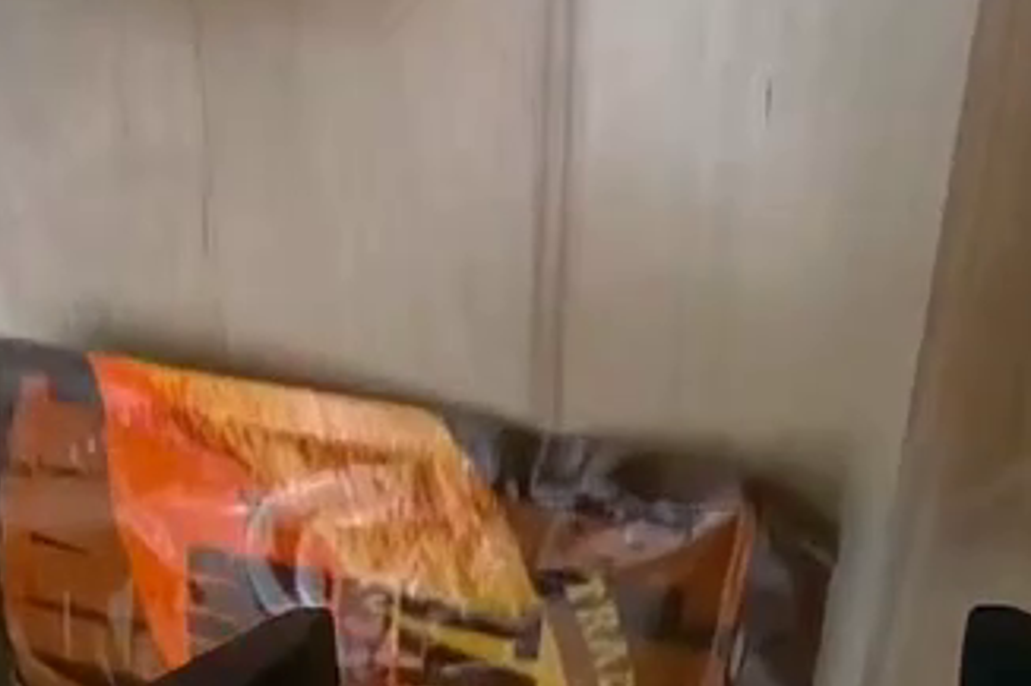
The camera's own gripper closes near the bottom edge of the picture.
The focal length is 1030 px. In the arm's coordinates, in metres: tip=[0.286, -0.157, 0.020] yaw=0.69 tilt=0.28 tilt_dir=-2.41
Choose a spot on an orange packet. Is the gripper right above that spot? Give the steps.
Orange packet: pixel (415, 668)
Where the gripper would land: (678, 573)
Error right in the image: about -0.035 m
Error up in the image: about -0.017 m
Image right, in the arm's axes = (cos(yaw), sin(yaw)) = (cos(0.69), sin(0.69)) = (0.771, 0.637)
Image up, in the arm's axes = (-sin(yaw), cos(yaw)) = (-0.637, 0.771)
Move = error right * image right + error up * image up = -0.035 * (0.771, 0.637) + (-0.017) * (-0.637, 0.771) = (-0.016, -0.035) m
Goal = tip + move = (0.286, -0.157) + (-0.016, -0.035) = (0.270, -0.192) m
Distance to move = sqrt((-0.016)^2 + (-0.035)^2) = 0.038 m
Lined up (within 0.02 m)? 0.038 >= 0.02, so no
